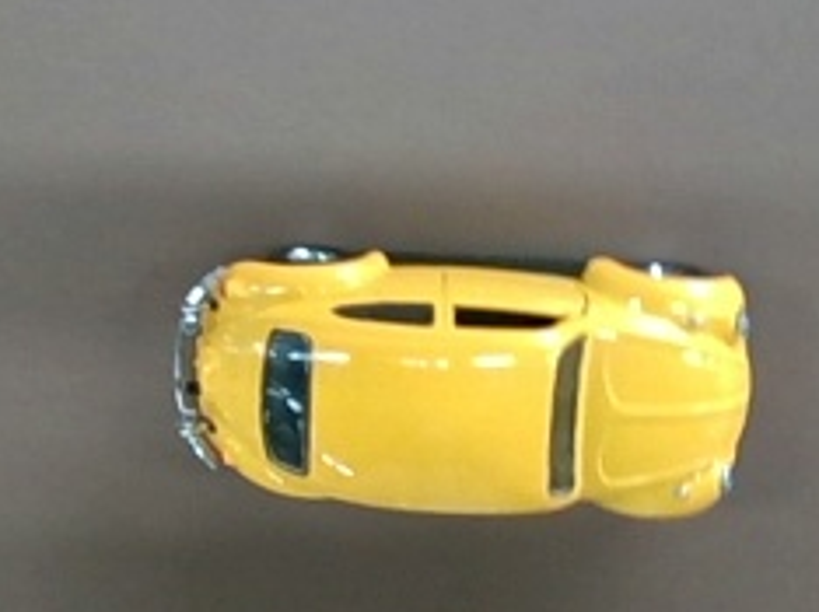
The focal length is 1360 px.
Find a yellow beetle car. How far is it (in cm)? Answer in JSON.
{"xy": [358, 379], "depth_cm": 24.0}
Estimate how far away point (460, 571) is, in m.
0.28
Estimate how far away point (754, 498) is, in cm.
27.7
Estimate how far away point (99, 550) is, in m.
0.28
